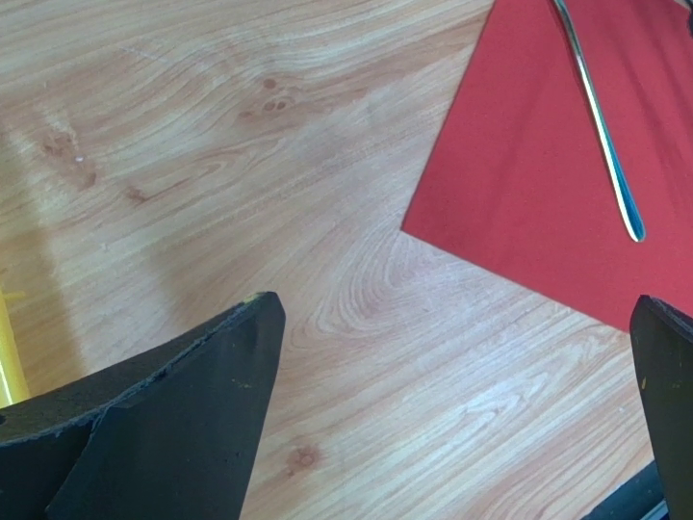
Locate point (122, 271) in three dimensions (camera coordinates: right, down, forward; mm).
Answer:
(-95, 4, 292)

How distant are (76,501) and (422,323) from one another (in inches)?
9.81

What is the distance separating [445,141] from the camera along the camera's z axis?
319 mm

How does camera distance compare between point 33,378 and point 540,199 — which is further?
point 540,199

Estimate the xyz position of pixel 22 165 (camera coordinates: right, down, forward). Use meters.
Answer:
(-0.132, -0.040, 0.285)

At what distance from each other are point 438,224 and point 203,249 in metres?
0.113

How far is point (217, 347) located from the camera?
0.117m

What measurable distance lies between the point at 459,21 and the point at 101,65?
0.567 ft

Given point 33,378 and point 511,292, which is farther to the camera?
point 511,292

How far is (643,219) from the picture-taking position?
342 mm

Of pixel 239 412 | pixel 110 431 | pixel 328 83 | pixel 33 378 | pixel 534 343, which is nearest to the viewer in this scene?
pixel 110 431

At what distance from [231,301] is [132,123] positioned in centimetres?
9.0

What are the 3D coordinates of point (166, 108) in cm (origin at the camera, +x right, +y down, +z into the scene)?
(-7.9, -6.8, 29.5)

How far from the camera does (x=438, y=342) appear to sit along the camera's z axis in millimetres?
319

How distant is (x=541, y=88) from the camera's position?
13.00 inches

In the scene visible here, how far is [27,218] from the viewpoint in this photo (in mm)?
285

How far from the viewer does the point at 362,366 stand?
312 millimetres

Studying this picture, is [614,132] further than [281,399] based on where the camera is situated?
Yes

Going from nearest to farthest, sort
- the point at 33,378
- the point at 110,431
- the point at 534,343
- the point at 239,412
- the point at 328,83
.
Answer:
the point at 110,431 < the point at 239,412 < the point at 33,378 < the point at 328,83 < the point at 534,343

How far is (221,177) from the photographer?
0.300 metres

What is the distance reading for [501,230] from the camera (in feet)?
1.067

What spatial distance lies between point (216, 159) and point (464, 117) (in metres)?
0.126

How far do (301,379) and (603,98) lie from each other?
226 mm
